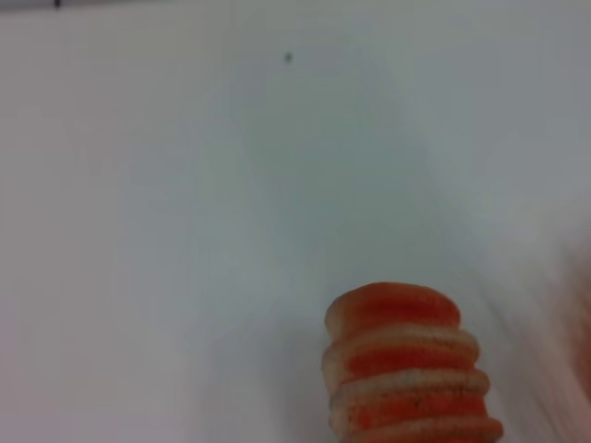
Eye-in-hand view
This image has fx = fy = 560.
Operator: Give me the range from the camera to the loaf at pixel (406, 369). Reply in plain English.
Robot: Looking through the camera, the loaf at pixel (406, 369) is about 19.6 centimetres away.
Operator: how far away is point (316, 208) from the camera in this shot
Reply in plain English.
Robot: The picture puts point (316, 208) at a depth of 27.1 centimetres.
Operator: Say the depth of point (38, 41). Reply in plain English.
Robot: The picture puts point (38, 41) at a depth of 27.9 centimetres.
